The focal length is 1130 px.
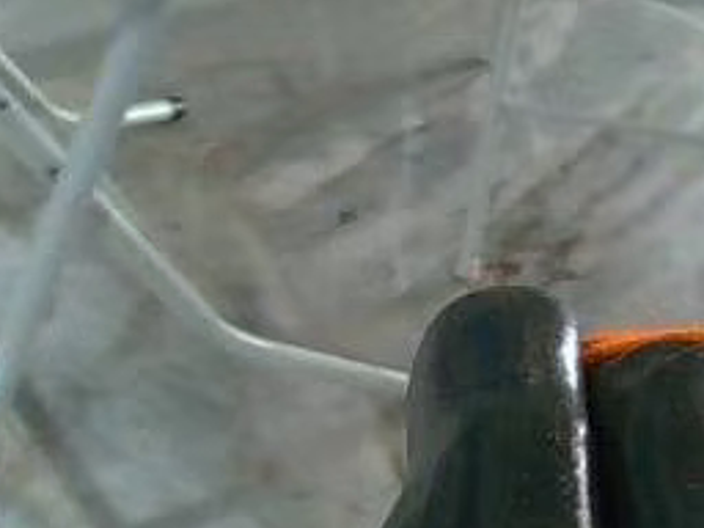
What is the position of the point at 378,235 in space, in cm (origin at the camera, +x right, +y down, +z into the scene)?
(3.2, -3.2, 121.6)

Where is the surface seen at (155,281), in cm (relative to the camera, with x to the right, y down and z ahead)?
(-14.7, 1.4, 88.3)

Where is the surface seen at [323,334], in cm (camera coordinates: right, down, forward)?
(-2.5, 6.9, 111.1)

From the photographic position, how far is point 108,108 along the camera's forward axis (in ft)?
2.35

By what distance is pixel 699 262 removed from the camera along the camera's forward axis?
4.012 feet

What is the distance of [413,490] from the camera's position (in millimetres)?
75

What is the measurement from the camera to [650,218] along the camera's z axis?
4.156 ft

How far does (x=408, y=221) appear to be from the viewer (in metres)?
1.23

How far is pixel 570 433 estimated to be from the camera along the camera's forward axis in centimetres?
7.5

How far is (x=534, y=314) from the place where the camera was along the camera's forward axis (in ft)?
0.29

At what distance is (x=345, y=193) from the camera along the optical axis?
125.7 cm

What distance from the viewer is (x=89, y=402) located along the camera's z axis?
1.03 metres
